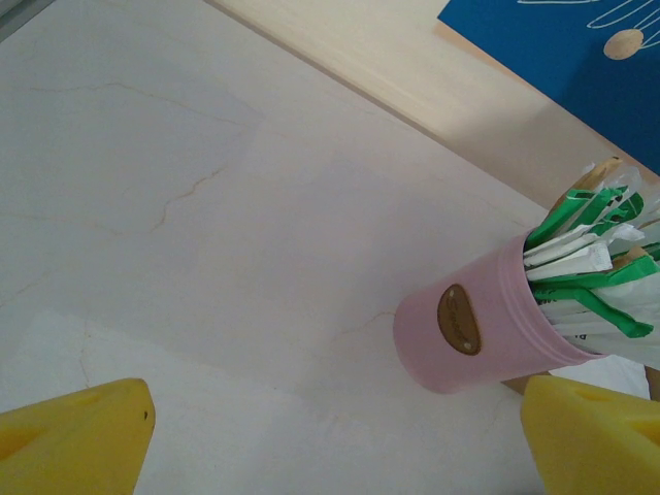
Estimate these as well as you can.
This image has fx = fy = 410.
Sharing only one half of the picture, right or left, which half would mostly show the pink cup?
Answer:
right
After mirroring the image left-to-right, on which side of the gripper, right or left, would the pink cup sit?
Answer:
left
